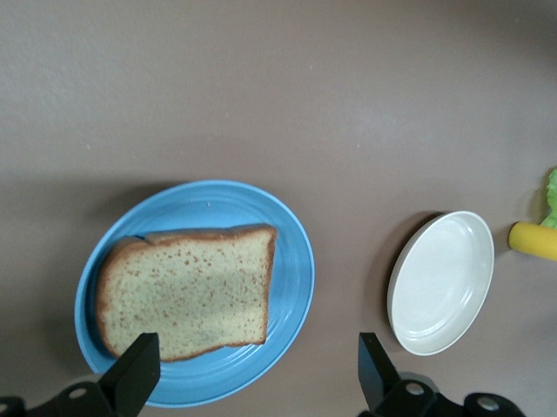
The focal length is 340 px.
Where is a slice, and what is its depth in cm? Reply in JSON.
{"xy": [192, 287], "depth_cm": 26.9}
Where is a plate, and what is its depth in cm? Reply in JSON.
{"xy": [444, 268], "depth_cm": 46.1}
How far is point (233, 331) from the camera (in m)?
0.30
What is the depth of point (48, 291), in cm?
24.4
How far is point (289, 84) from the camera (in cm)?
30.2
